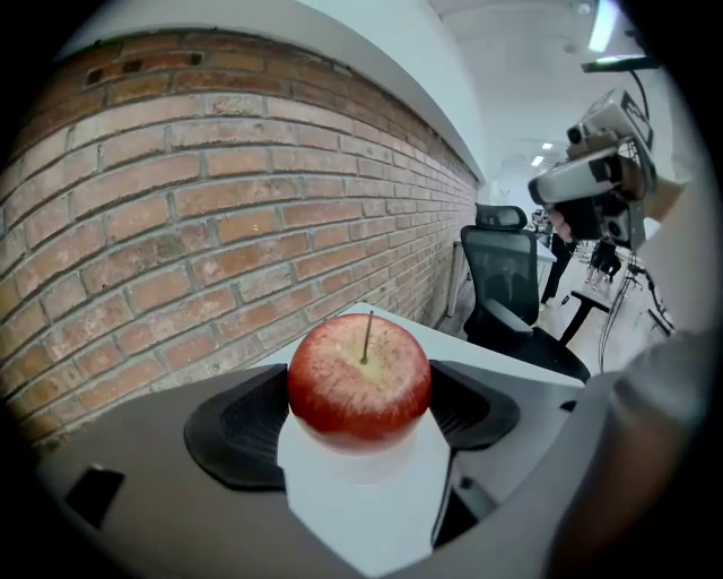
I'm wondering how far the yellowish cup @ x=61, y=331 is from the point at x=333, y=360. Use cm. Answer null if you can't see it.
null

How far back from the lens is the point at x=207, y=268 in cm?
roughly 22.5 cm

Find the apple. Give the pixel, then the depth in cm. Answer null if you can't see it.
x=358, y=376, 6.2 cm

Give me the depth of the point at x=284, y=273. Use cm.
roughly 33.3 cm

